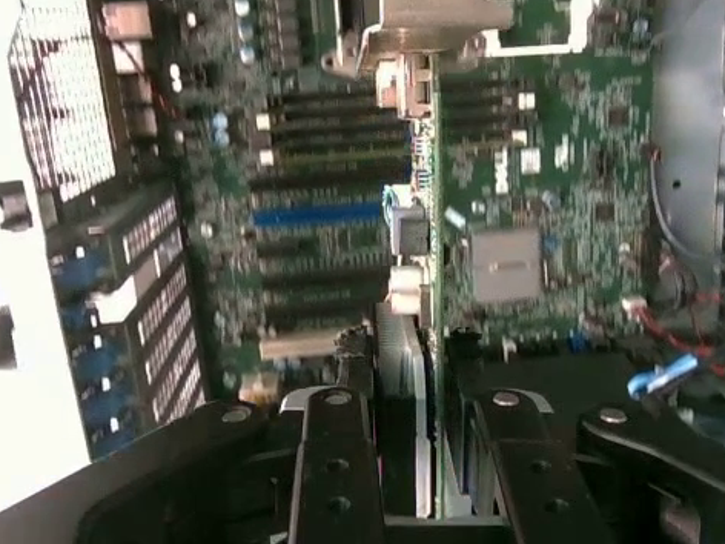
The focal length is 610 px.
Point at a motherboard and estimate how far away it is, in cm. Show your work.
Location: (320, 109)
Endpoints: (166, 117), (650, 104)
Apparent span = sqrt((650 - 166)^2 + (117 - 104)^2) = 484 px
Physical span ≈ 28.4 cm
Depth = focal length * physical span / apparent span = 610 * 28.4 / 484 = 35.8 cm
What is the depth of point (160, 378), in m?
0.299
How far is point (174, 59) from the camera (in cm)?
34.0
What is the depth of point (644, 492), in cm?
9.4
